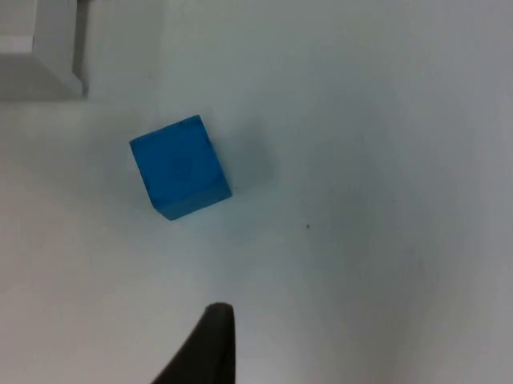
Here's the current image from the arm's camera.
Q: Does dragging the open drawer seen at (57,40) rightward take it away from the middle of the image?
A: No
Q: Of the two sideways gaps around the open drawer seen at (57,40), is the gap to the left border the smaller one?
A: Yes
